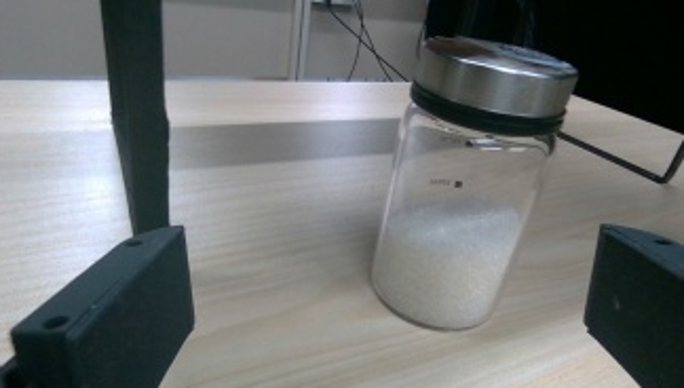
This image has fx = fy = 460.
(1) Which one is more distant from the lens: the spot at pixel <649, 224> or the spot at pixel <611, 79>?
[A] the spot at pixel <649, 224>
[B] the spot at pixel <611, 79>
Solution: [B]
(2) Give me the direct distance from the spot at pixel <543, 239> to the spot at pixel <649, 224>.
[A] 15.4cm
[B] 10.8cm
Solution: [B]
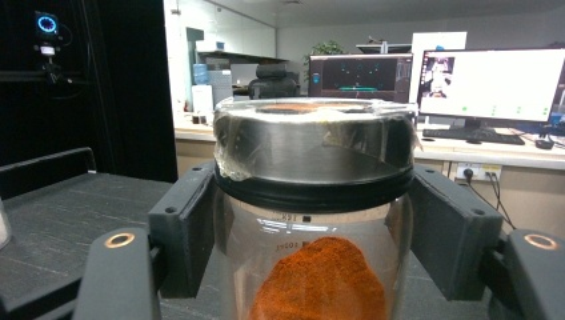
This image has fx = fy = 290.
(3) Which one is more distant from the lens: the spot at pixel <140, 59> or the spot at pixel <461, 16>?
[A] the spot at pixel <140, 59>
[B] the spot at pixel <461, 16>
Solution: [B]
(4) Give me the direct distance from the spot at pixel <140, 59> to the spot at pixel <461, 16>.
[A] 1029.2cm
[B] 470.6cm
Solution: [B]
